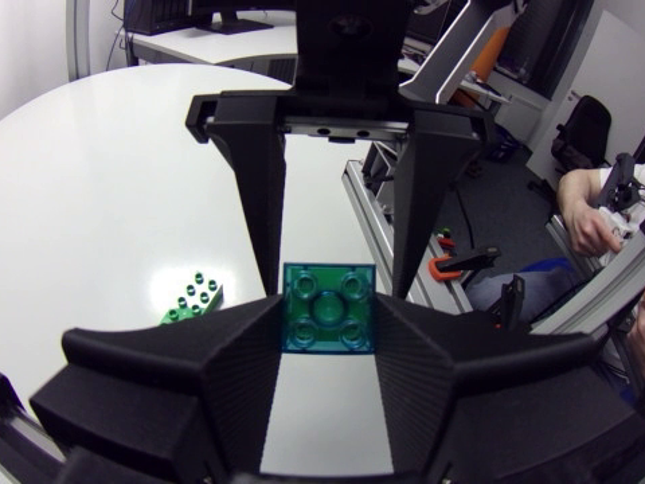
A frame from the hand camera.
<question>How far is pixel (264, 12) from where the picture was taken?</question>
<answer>139.1 centimeters.</answer>
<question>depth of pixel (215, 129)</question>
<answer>12.1 centimeters.</answer>
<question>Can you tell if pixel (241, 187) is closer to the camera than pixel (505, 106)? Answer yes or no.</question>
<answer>Yes.</answer>
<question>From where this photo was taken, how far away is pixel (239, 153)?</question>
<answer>12.2 centimeters.</answer>
